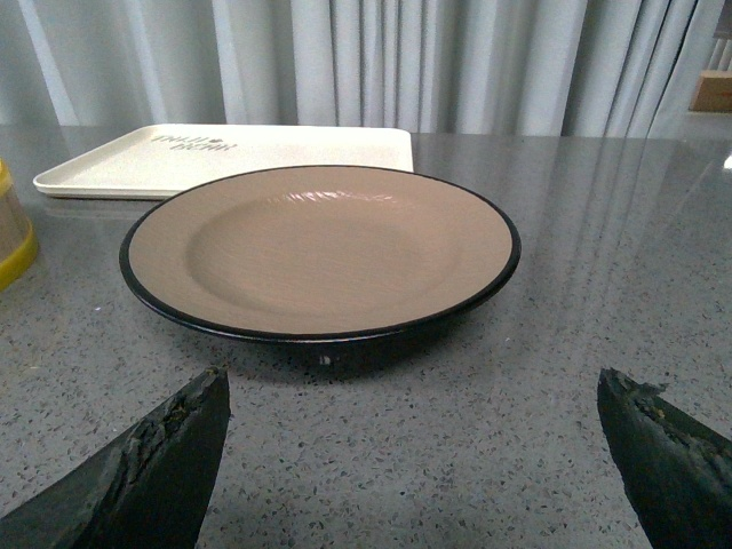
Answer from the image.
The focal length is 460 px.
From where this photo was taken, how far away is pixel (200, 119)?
722 millimeters

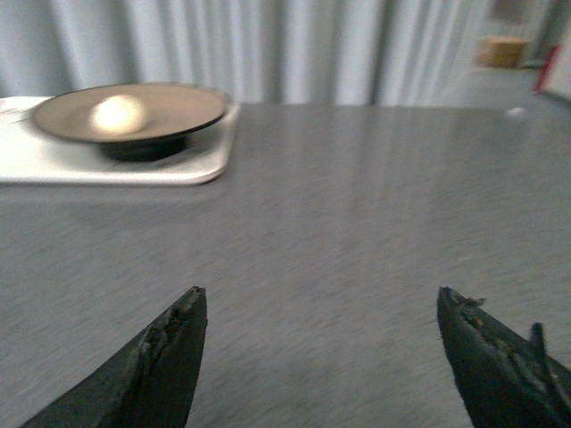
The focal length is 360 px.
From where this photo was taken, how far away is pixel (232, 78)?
606 millimeters

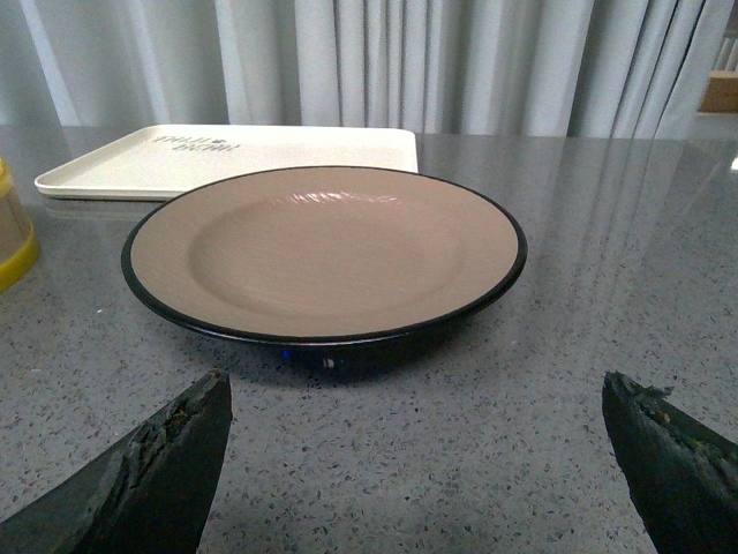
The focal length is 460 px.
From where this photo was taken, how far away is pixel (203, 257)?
278 millimeters

